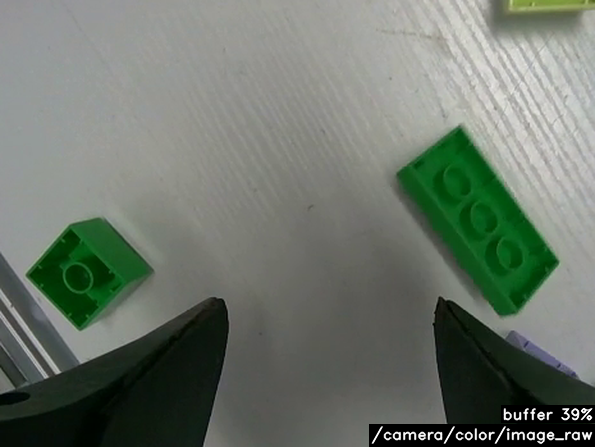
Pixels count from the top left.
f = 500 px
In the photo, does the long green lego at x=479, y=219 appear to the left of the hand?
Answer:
No
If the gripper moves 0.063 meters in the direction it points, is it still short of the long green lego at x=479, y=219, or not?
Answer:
No
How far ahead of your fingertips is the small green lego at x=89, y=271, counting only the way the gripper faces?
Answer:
Roughly 0.037 meters
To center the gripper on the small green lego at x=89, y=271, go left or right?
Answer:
Left
